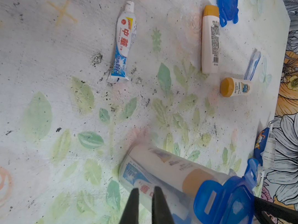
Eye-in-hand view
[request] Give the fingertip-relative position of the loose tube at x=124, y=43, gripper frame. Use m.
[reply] 0.030 m left; 0.036 m up; 0.175 m forward
